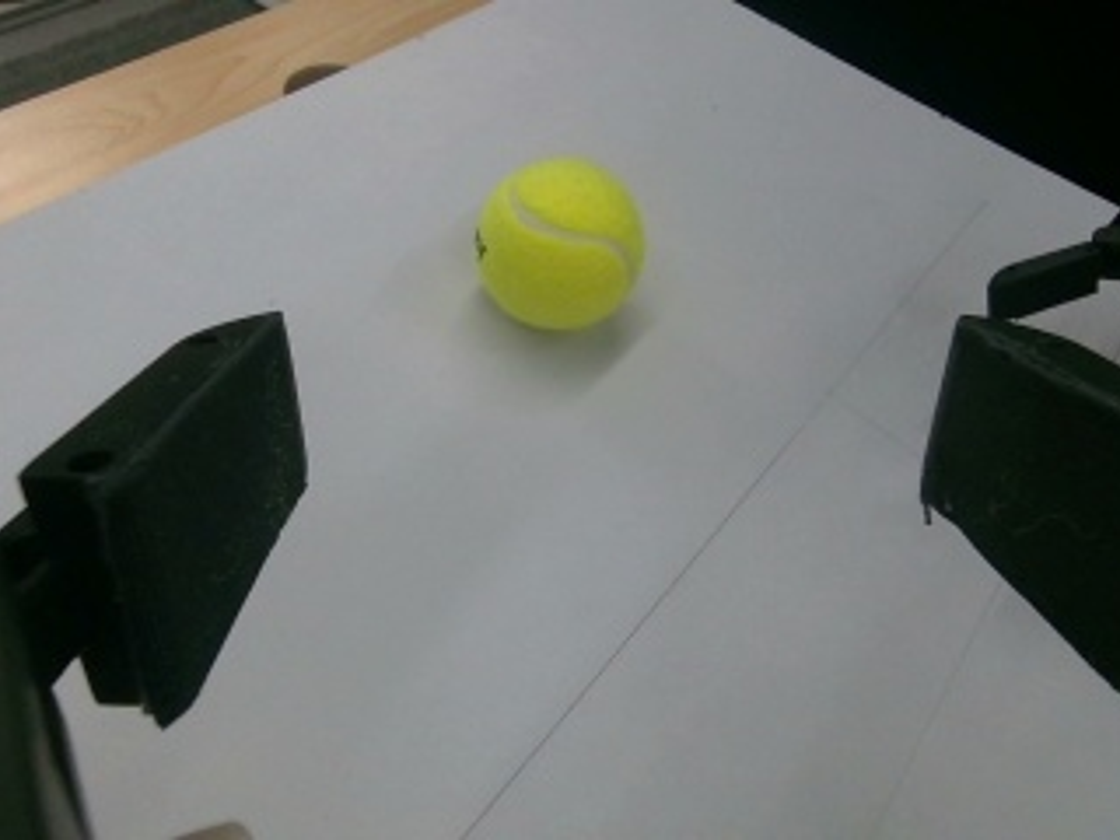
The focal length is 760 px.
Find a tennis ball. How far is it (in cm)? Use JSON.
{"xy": [558, 236], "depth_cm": 27.3}
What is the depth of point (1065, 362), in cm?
8.1
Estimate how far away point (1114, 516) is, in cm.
7.2
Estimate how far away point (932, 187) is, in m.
0.42
